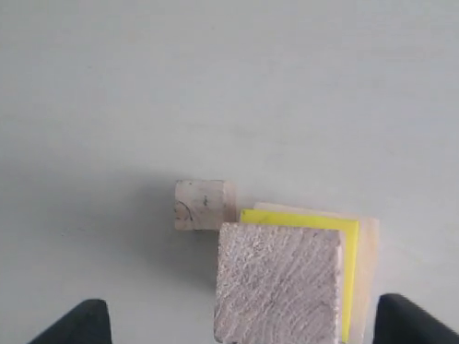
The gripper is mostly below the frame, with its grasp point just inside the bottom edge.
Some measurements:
- finger-to-brownish cube located at (281, 288) gap (centimeters): 6
- the smallest cube located at (204, 203) distance (gripper tips) (centimeters): 23
